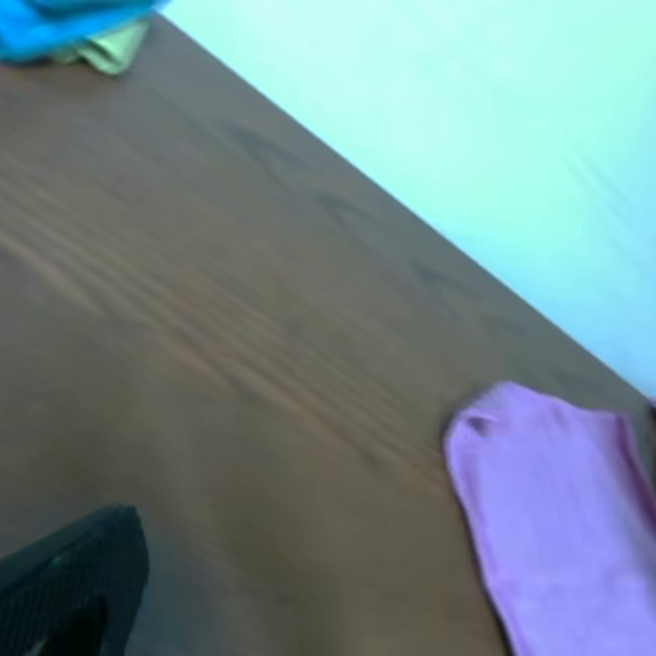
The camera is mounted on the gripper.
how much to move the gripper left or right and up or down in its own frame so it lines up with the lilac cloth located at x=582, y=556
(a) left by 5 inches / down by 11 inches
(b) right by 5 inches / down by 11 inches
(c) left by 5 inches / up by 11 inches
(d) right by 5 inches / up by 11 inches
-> (b)
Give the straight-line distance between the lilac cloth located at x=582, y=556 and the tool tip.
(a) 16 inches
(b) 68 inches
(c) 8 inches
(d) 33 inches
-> (a)
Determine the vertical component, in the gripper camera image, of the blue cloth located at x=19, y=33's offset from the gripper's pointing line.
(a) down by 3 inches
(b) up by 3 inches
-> (b)
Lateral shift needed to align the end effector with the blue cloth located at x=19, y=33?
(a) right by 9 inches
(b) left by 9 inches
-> (b)
